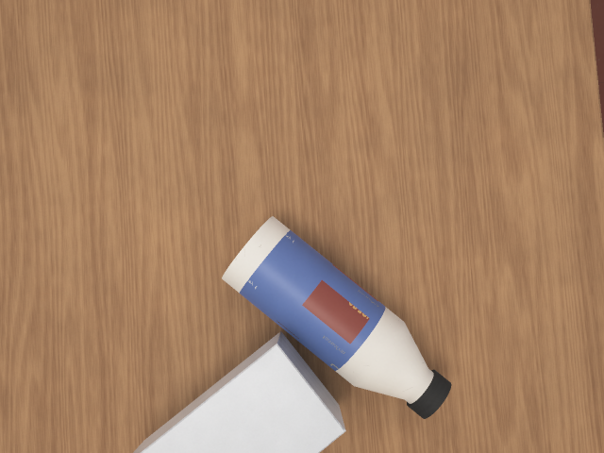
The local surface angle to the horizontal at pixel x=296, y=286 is 3°.
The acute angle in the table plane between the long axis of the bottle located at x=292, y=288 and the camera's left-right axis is 39°.
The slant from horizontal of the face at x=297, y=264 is 27°.
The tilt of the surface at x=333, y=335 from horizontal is 18°.
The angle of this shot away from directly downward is 3°.
